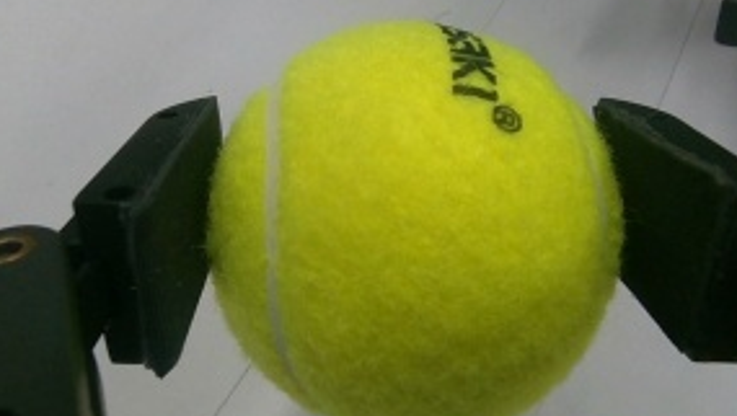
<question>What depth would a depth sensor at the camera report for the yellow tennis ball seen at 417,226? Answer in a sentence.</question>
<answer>I'd say 7.6 cm.</answer>
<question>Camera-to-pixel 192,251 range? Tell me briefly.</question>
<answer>Around 9.4 cm.</answer>
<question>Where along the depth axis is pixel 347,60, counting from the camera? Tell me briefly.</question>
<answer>8.7 cm.</answer>
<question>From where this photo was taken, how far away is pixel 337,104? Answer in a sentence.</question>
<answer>That's 8.2 cm.</answer>
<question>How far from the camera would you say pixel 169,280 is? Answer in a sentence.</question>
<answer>The depth is 8.5 cm.</answer>
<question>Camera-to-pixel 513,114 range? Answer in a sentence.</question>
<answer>I'd estimate 8.3 cm.</answer>
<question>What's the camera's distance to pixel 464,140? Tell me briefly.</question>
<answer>7.8 cm.</answer>
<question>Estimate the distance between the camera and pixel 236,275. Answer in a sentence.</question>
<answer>That's 8.8 cm.</answer>
